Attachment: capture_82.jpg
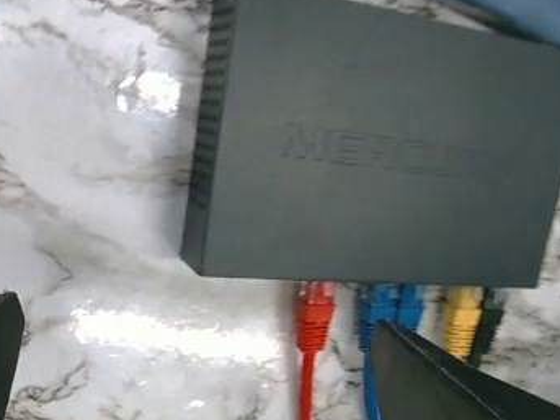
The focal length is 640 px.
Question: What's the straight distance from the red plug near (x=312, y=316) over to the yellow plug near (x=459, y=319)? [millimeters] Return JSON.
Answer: {"result_mm": 72}

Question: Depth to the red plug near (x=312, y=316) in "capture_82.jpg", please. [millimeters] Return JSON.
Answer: {"result_mm": 253}

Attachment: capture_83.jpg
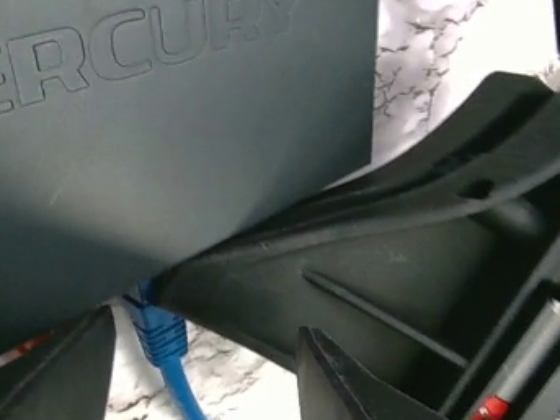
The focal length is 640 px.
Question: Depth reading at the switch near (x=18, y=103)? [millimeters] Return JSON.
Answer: {"result_mm": 104}

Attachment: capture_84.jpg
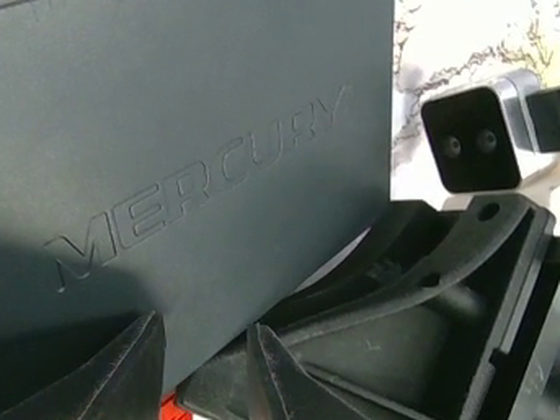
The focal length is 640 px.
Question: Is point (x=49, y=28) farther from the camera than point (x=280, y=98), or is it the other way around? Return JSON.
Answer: {"result": "point (x=280, y=98)"}

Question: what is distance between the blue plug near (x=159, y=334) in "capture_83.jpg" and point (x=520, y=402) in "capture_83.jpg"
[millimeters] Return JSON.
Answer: {"result_mm": 95}

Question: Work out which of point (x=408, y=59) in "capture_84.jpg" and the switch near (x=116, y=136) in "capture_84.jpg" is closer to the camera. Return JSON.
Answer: {"result": "switch near (x=116, y=136) in \"capture_84.jpg\""}

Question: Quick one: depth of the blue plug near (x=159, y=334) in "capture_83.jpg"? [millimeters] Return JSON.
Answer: {"result_mm": 160}

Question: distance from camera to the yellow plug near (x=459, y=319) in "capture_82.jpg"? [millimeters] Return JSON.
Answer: {"result_mm": 284}

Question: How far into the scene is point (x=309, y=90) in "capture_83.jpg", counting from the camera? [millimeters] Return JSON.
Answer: {"result_mm": 160}

